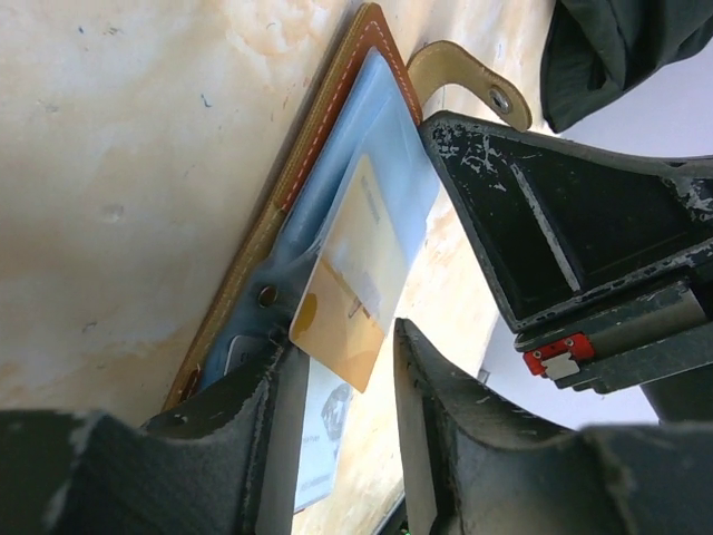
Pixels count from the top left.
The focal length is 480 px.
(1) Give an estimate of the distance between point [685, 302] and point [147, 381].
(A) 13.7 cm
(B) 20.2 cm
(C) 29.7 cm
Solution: A
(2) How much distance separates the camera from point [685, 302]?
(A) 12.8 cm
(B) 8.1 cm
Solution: A
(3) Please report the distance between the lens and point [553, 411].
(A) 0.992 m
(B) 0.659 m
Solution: B
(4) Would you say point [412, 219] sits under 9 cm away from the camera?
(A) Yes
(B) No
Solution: B
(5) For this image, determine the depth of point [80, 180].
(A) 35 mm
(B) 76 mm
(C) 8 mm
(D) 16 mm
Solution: B
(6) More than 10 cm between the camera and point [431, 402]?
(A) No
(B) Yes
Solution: A
